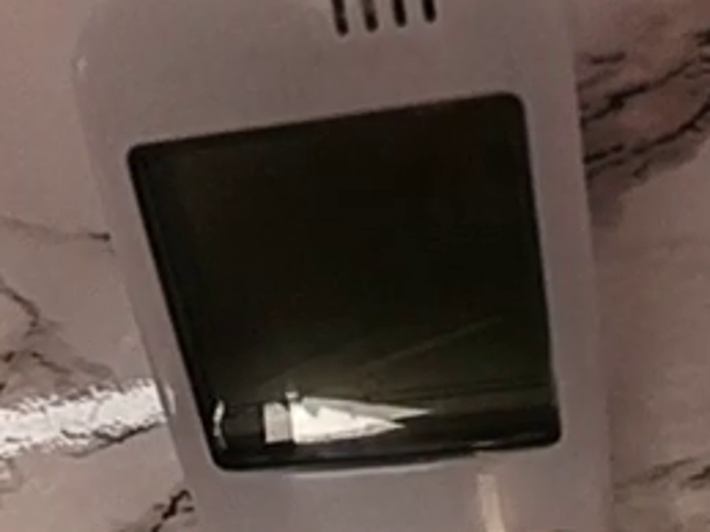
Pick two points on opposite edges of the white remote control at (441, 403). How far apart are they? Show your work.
True size ≈ 4.4 cm
Edge pixels: (172, 433), (597, 386)
Size in the image = √((597 - 172)² + (433 - 386)²) = 428 px
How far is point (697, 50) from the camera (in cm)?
9.8
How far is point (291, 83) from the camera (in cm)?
8.1
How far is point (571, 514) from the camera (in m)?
0.095
